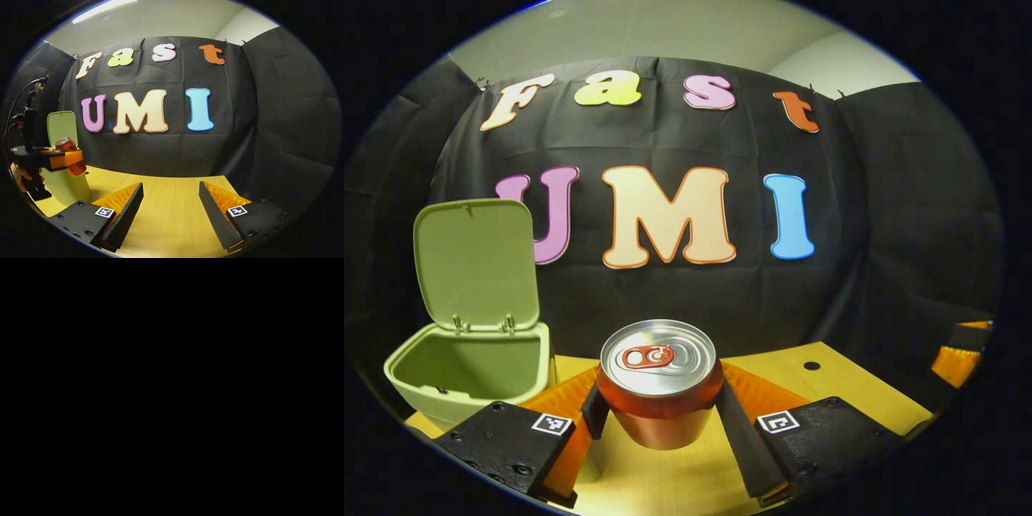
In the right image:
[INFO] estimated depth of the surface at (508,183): 49 centimeters
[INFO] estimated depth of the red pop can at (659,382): 9 centimeters
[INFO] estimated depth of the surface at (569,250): 54 centimeters
